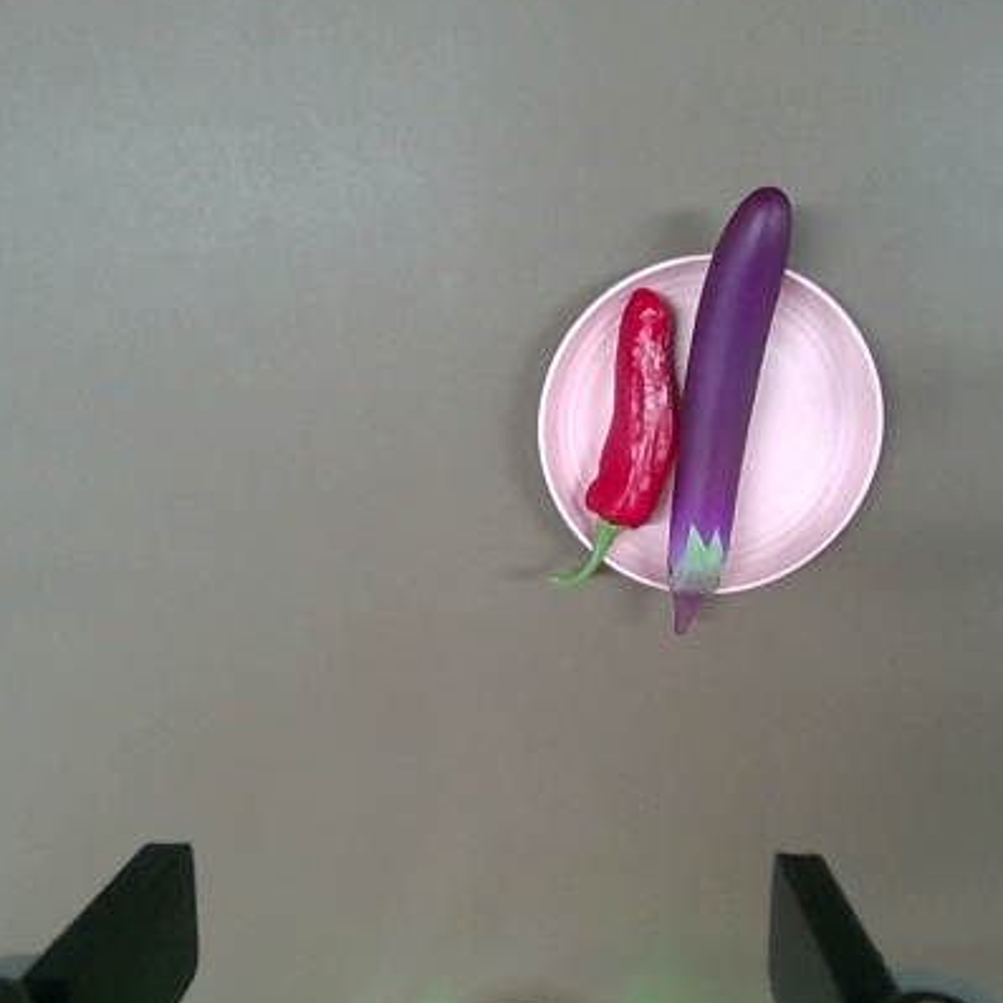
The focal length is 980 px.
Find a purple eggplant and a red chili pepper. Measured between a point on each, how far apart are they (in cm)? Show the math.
Purple eggplant: at (744, 284), depth ≈ 50.6 cm
Red chili pepper: at (642, 440), depth ≈ 55.5 cm
Difference in the image plane ≈ 9.0 cm
Depth difference = 55.5 - 50.6 = 4.9 cm
Total distance = √(difference in the image plane² + depth difference²) = √(9.0² + 4.9²) = 10.2 cm
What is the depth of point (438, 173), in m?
0.559
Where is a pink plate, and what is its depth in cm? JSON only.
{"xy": [817, 418], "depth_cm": 58.2}
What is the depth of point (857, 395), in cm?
56.6
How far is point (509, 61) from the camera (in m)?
0.541
